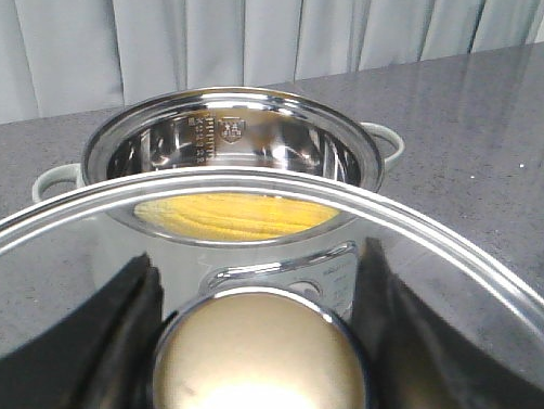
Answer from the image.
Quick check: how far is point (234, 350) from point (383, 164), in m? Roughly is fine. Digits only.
0.33
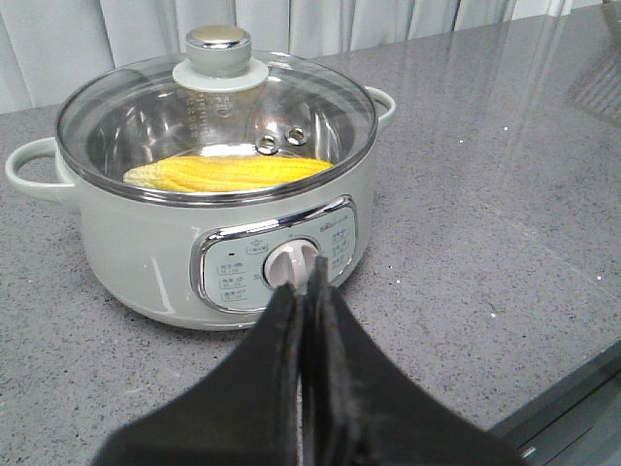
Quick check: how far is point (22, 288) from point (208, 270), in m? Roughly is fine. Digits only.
0.21
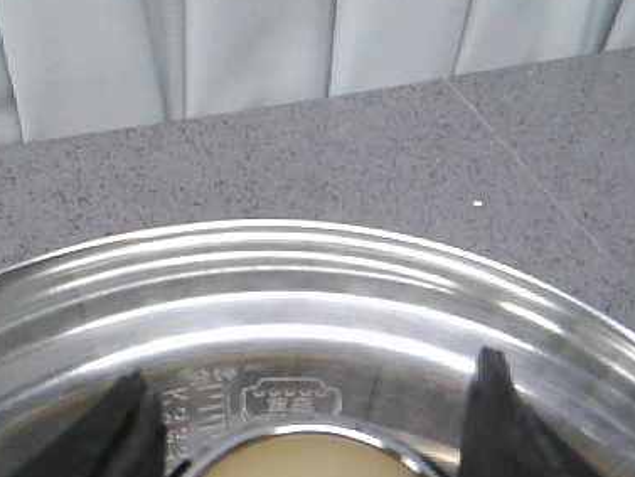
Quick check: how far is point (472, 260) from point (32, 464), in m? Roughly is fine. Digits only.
0.12
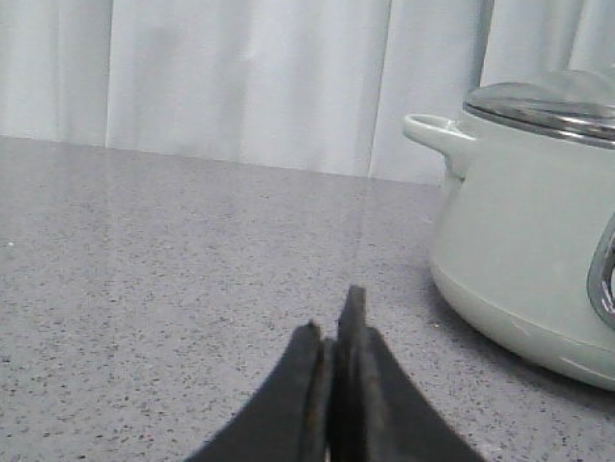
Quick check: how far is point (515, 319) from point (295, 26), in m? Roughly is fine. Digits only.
0.50
